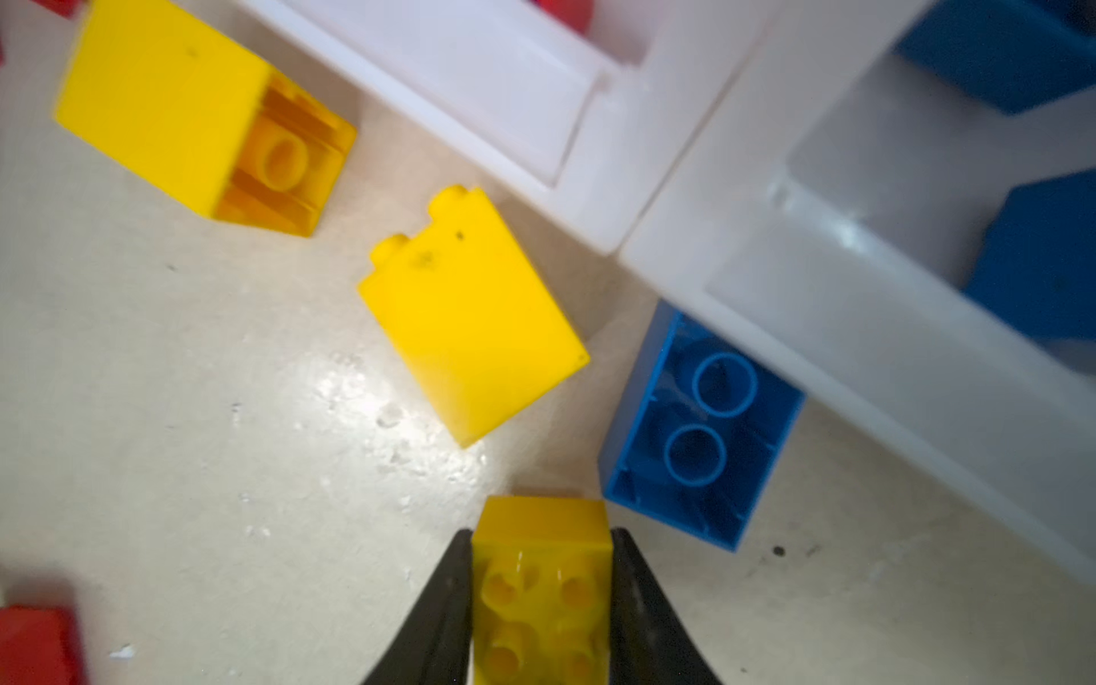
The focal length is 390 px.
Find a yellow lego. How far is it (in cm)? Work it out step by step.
Location: (177, 103)
Edge pixels: (158, 187), (244, 49)
Apparent size = √((244 − 158)² + (187 − 49)²) = 163 px
Actual size ≈ 3.2 cm
Distance from the camera = focal length × actual size / apparent size = 390 × 3.2 / 163 = 7.7 cm
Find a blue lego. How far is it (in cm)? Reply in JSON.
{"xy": [683, 448], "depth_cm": 9.4}
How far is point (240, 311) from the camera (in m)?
0.12
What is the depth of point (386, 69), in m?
0.07
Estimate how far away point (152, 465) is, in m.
0.12
